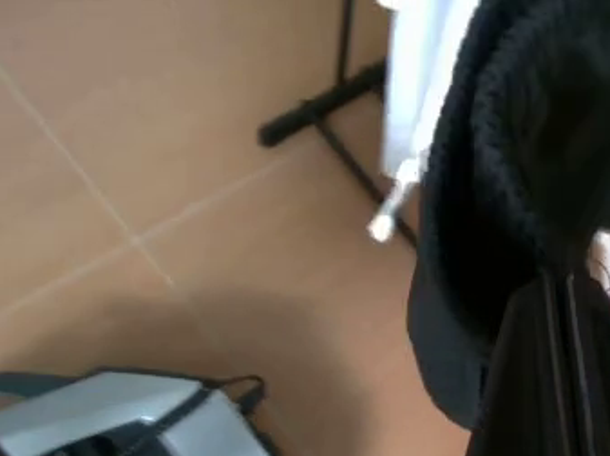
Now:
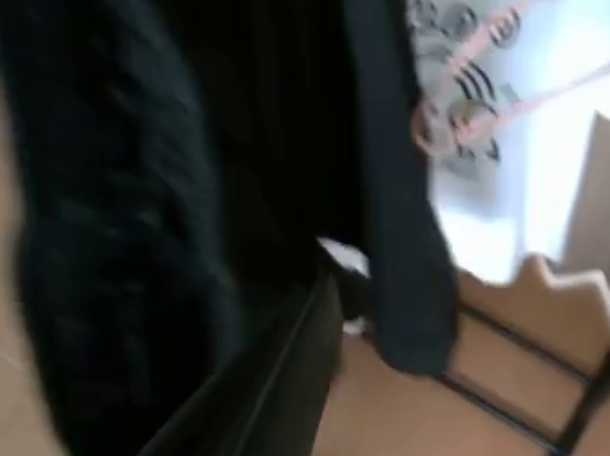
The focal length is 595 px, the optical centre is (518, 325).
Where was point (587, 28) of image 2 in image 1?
out of view
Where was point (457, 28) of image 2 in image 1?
out of view
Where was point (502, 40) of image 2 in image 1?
out of view
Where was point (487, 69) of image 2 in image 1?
out of view
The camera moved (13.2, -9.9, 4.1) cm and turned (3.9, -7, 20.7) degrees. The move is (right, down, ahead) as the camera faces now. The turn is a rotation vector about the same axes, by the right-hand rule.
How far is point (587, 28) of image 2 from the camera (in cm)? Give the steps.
Same point in image 1: out of view, so can't triangulate
Depth by eye ≈ 53.1 cm
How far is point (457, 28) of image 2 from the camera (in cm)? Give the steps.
Same point in image 1: out of view, so can't triangulate
Depth by eye ≈ 50.9 cm
